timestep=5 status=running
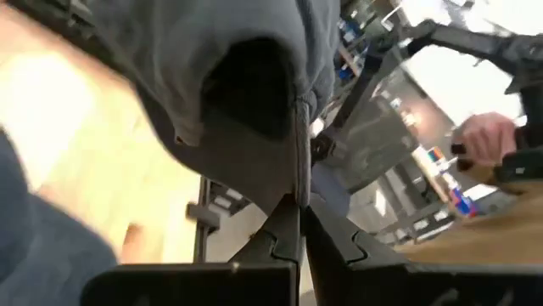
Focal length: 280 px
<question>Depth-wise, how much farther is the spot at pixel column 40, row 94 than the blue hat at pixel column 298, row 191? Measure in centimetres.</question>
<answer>~23.5 cm.</answer>
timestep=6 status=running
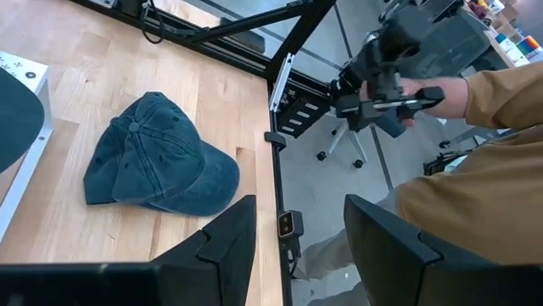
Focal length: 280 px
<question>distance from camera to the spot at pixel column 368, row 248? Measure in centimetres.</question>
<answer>~8.4 cm.</answer>
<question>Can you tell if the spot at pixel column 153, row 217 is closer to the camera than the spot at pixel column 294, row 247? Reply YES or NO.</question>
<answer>YES.</answer>
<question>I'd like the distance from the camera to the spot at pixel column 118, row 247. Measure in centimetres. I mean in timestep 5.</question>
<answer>~29.7 cm.</answer>
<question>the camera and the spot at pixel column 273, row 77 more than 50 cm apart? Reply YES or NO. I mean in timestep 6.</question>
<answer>YES.</answer>
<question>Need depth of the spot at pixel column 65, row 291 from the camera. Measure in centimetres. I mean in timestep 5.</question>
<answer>~20.7 cm.</answer>
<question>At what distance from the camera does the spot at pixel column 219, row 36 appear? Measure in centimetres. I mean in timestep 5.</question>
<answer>~8.9 cm.</answer>
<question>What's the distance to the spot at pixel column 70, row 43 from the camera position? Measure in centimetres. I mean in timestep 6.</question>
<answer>~50.9 cm.</answer>
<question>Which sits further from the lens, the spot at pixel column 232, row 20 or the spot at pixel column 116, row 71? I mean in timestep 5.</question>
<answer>The spot at pixel column 116, row 71.</answer>
